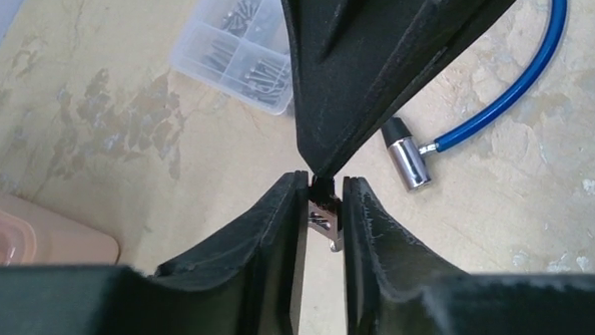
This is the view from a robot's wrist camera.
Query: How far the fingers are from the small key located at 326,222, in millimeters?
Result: Something like 16 mm.
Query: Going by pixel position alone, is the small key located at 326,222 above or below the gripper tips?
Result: In the picture, the small key located at 326,222 is below the gripper tips.
